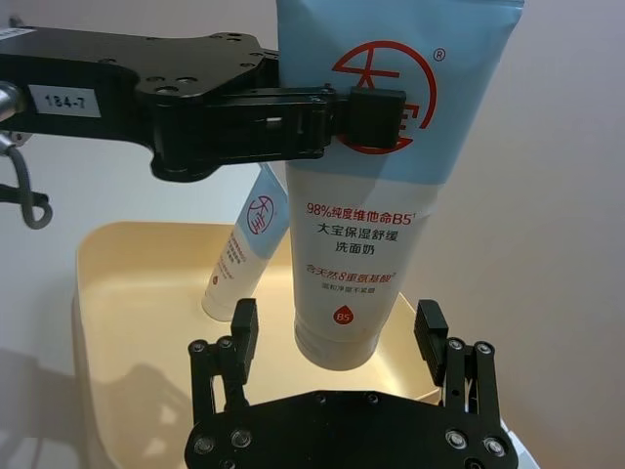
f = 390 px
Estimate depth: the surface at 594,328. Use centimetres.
approx. 31.9 centimetres
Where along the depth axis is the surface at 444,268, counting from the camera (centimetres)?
approx. 43.6 centimetres
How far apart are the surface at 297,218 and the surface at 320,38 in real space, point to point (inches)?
approx. 2.9 inches
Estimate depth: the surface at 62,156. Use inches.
approx. 20.6 inches
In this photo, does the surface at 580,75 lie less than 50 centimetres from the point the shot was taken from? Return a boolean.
true
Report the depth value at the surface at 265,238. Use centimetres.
approx. 35.8 centimetres
